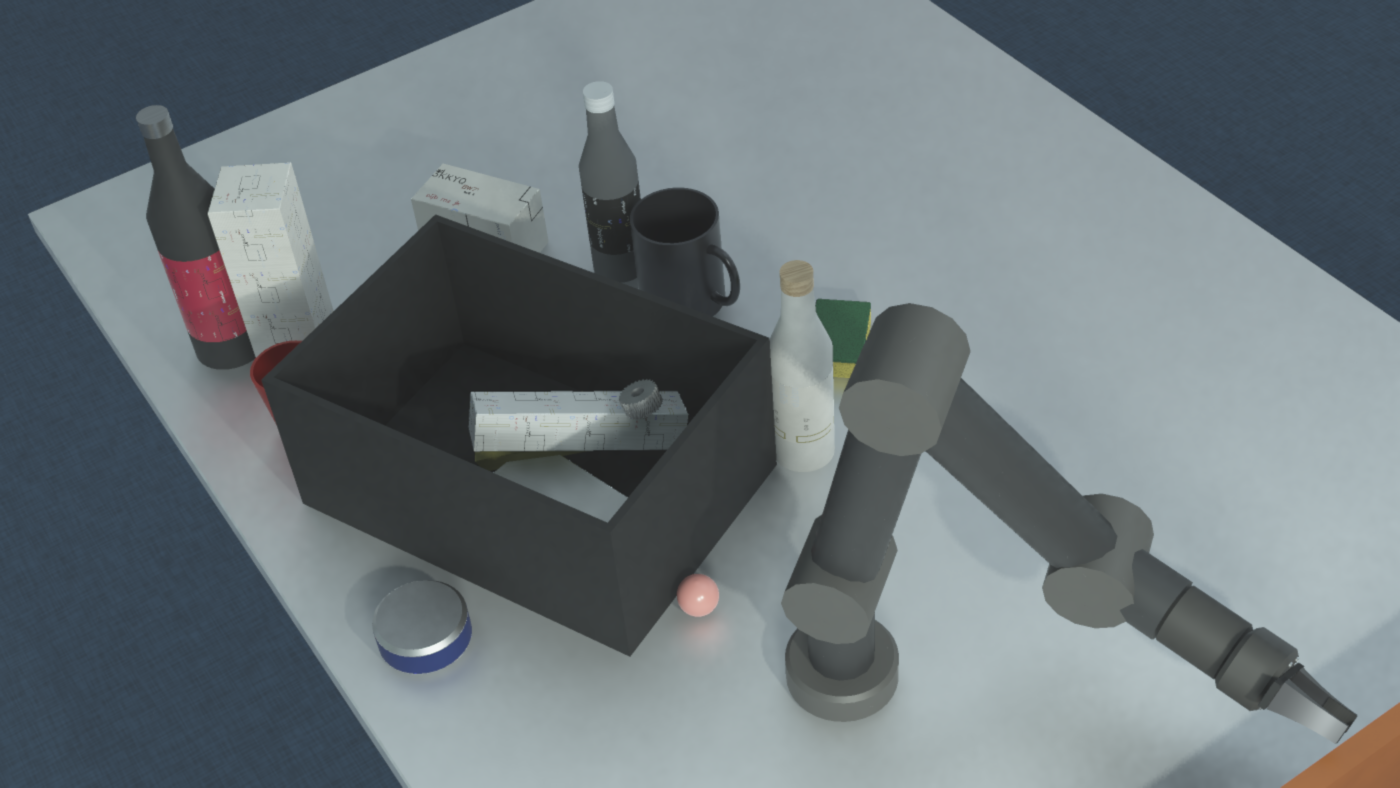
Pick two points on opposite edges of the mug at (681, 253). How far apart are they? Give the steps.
Real size ≈ 8.8 cm
Endpoints: (635, 259), (721, 248)
Size in the image = √((721 - 635)² + (259 - 248)²) = 87 px
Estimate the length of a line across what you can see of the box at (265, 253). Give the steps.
Real size ≈ 9.1 cm
Endpoints: (225, 265), (312, 240)
Size in the image = √((312 - 225)² + (265 - 240)²) = 91 px
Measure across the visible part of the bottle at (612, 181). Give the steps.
Real size ≈ 5.7 cm
Endpoints: (581, 185), (637, 178)
Size in the image = √((637 - 581)² + (185 - 178)²) = 56 px
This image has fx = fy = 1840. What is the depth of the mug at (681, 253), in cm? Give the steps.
Distance from the camera = focal length · real size / size in the image = 1840 · 8.8 / 87 = 186.1 cm
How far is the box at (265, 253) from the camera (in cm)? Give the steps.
Distance from the camera = focal length · real size / size in the image = 1840 · 9.1 / 91 = 184.0 cm
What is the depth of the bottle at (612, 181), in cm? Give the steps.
Distance from the camera = focal length · real size / size in the image = 1840 · 5.7 / 56 = 187.3 cm
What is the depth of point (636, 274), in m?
1.978
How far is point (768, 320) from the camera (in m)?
1.921
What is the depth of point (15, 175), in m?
3.473
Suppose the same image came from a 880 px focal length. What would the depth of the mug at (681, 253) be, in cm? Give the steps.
Distance from the camera = focal length · real size / size in the image = 880 · 8.8 / 87 = 89.0 cm
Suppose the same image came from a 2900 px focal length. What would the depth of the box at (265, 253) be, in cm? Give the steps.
Distance from the camera = focal length · real size / size in the image = 2900 · 9.1 / 91 = 290.0 cm
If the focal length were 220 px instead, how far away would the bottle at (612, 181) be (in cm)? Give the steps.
Distance from the camera = focal length · real size / size in the image = 220 · 5.7 / 56 = 22.4 cm
